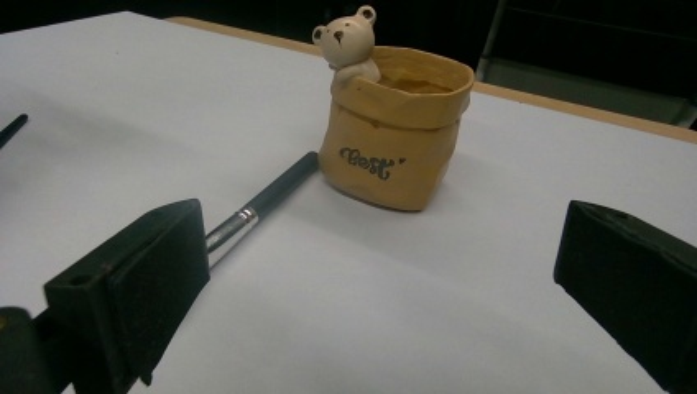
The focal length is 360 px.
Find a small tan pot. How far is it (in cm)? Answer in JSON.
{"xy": [390, 137], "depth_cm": 18.6}
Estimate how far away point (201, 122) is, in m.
0.297
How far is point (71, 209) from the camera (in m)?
0.207
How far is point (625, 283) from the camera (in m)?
0.072
